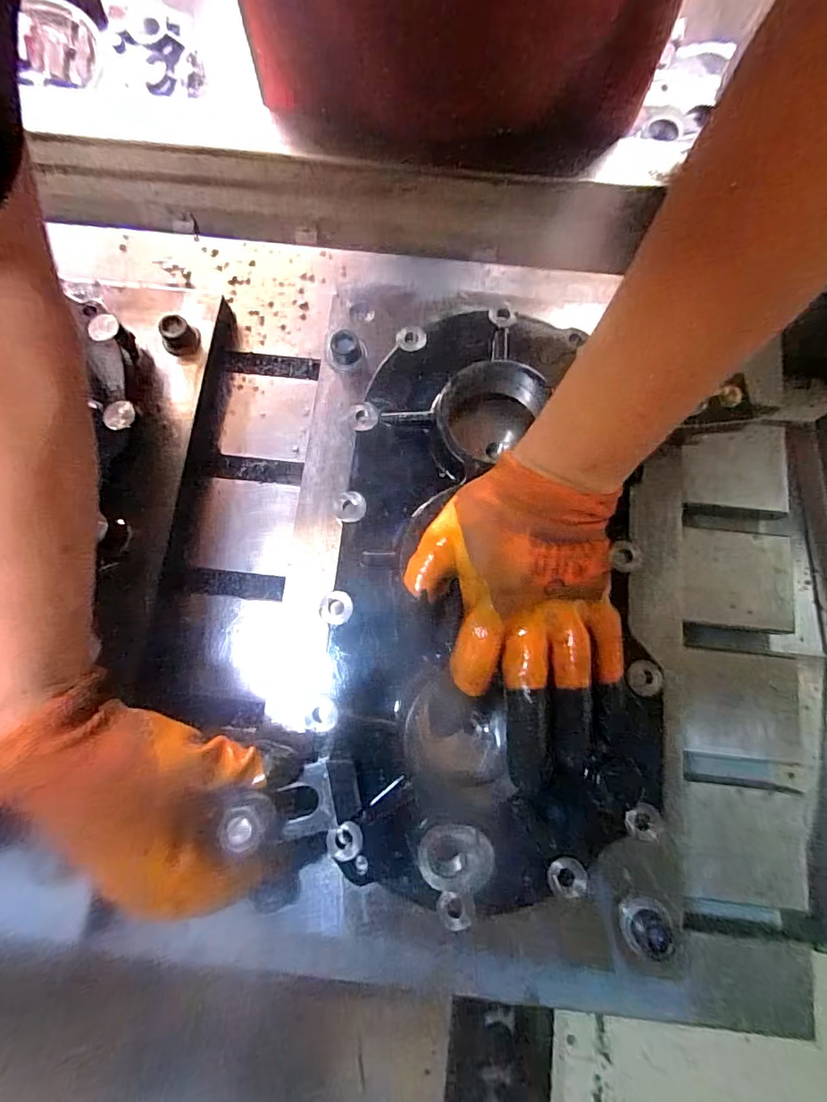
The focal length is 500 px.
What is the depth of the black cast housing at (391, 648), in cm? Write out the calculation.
Edges: (485, 310), (497, 915)
Actual size ≈ 41.9 cm
Apparent size = √((497 − 485)² + (915 − 310)²) = 605 px
Distance = focal length × actual size / apparent size = 500 × 41.9 / 605 = 34.6 cm
